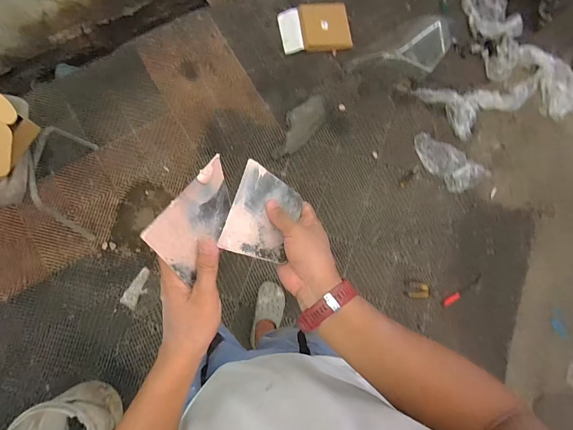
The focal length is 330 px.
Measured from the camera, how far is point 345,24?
1.682 metres

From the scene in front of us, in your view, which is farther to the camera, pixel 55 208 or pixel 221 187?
pixel 55 208

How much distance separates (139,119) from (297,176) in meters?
0.799

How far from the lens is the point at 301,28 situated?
1.632 metres

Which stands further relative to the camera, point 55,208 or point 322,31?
point 322,31

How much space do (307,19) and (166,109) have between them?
2.682 ft

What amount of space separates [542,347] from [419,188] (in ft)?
3.091

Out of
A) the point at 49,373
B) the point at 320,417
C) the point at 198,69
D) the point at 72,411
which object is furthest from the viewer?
the point at 198,69

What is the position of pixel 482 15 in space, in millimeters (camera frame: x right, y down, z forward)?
(974, -1000, 1737)

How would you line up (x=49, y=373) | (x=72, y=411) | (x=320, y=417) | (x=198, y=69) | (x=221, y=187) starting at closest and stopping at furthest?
(x=320, y=417) → (x=221, y=187) → (x=72, y=411) → (x=49, y=373) → (x=198, y=69)

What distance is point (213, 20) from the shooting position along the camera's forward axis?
5.439 feet

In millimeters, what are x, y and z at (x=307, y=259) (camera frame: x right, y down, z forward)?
(24, 53, 407)

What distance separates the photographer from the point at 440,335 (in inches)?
59.37

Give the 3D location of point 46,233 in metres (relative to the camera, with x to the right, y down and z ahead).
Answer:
(-1.038, 0.079, 1.370)

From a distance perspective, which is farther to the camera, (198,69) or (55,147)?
(198,69)

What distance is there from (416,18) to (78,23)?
65.29 inches

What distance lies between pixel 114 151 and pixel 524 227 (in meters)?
1.931

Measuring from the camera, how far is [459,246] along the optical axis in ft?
5.223

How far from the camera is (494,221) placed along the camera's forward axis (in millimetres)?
1621

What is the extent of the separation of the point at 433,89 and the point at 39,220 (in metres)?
1.921

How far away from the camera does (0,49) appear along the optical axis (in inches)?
55.15

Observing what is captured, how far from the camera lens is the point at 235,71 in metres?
1.613

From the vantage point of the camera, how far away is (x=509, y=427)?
0.330 meters
